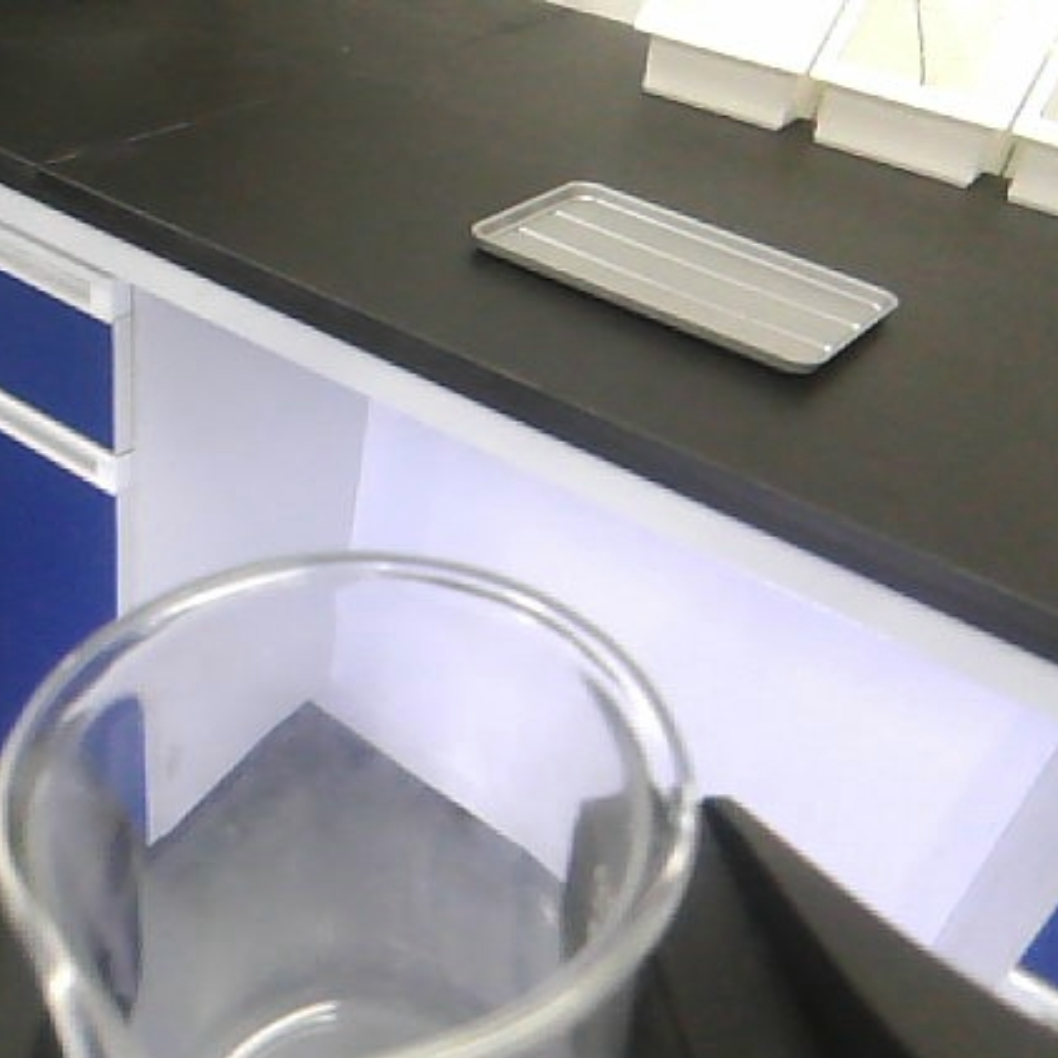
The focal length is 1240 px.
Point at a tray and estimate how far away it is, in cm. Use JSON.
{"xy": [788, 312], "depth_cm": 75.6}
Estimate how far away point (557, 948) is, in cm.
12.2
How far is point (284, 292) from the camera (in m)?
0.74
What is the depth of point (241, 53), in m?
1.08
